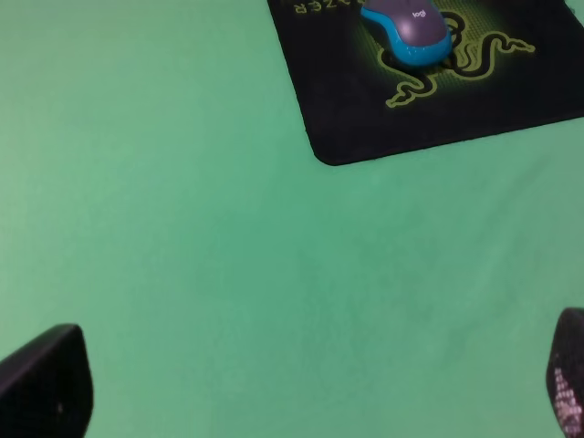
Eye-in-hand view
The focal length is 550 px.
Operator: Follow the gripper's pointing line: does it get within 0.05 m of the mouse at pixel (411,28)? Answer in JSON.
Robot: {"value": false}
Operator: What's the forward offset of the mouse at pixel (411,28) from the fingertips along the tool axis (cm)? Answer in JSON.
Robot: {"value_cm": 40.3}
